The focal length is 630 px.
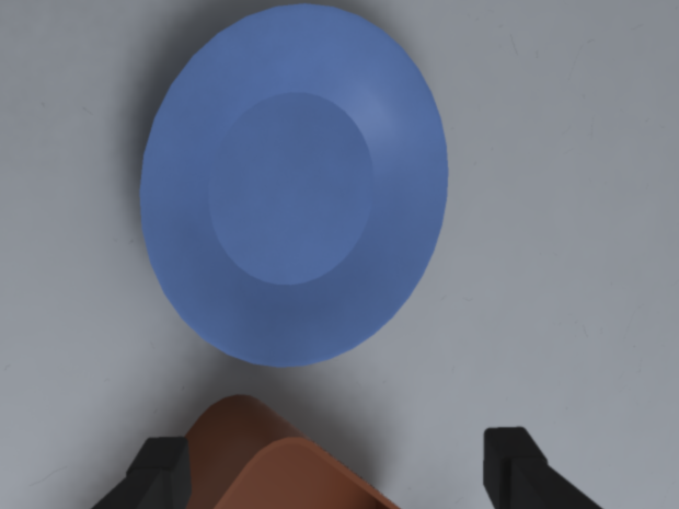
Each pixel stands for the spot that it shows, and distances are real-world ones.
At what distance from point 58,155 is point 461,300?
0.239 metres

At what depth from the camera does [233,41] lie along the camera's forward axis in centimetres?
24.4

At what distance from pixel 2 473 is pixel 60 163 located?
124mm

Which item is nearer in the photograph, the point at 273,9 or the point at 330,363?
the point at 273,9

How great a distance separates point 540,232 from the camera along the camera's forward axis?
0.409 metres

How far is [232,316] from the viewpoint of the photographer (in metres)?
0.273

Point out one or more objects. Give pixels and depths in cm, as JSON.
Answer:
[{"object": "plate", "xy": [294, 185], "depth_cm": 29.1}]

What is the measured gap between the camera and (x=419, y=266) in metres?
0.324

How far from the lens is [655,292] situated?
510 mm

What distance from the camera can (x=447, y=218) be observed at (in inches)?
14.09

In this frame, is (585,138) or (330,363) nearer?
(330,363)

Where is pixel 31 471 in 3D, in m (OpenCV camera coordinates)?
(-0.124, 0.087, 0.250)

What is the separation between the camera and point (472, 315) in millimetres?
387

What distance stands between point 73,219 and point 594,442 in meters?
0.433

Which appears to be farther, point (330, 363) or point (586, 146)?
point (586, 146)

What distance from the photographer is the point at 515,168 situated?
0.383m

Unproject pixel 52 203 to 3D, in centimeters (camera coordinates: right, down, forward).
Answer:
(-10.9, -1.9, 23.6)

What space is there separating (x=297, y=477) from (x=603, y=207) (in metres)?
0.282
